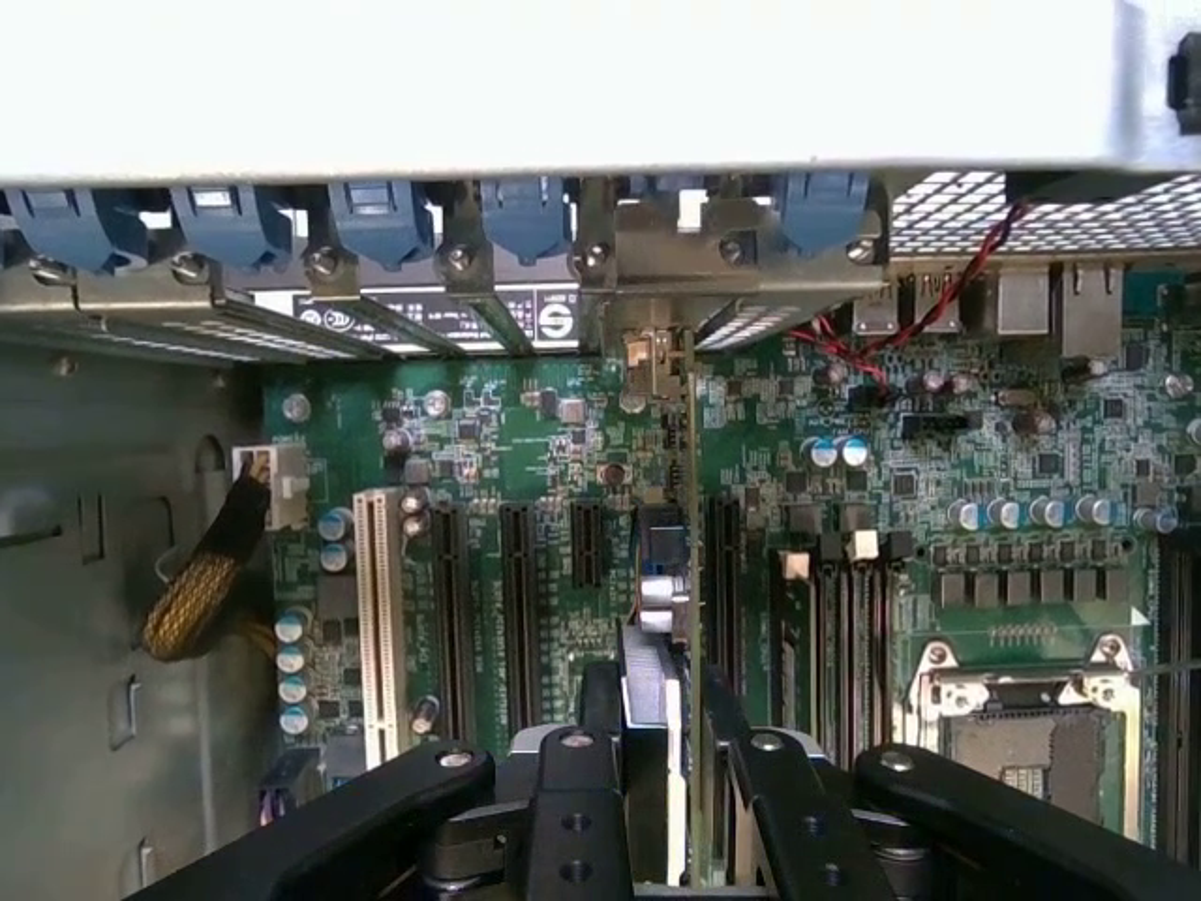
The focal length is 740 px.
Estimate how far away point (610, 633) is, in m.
0.227
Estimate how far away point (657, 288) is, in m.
0.114
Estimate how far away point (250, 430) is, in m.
0.225
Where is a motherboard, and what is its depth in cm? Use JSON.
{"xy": [927, 535], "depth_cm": 22.7}
